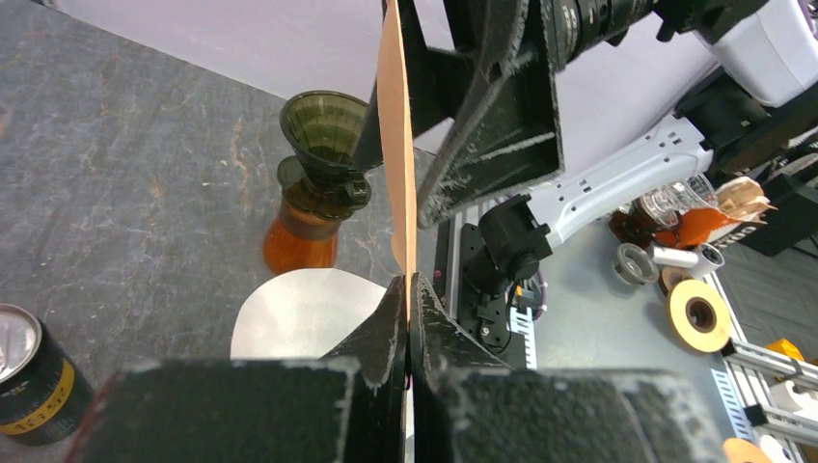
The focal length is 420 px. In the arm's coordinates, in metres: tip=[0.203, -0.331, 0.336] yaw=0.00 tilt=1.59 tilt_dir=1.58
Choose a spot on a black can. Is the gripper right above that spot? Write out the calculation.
Black can: pixel (46, 393)
Spot straight below the gripper: below the image
Offset right in the image ≈ -0.182 m
Offset up in the image ≈ 0.015 m
Image right, in the arm's axes = (cos(yaw), sin(yaw)) = (cos(0.00), sin(0.00)) = (1.000, 0.000)
Image up, in the arm's axes = (-sin(yaw), cos(yaw)) = (0.000, 1.000)
Move = offset right × image right + offset up × image up = -0.182 × (1.000, 0.000) + 0.015 × (0.000, 1.000) = (-0.182, 0.015) m
Target = tip + move = (0.203, -0.331) + (-0.182, 0.015) = (0.021, -0.316) m
Distance to move = √((-0.182)² + 0.015²) = 0.183 m
Lined up (within 0.02 m)? 0.183 ≥ 0.02, so no
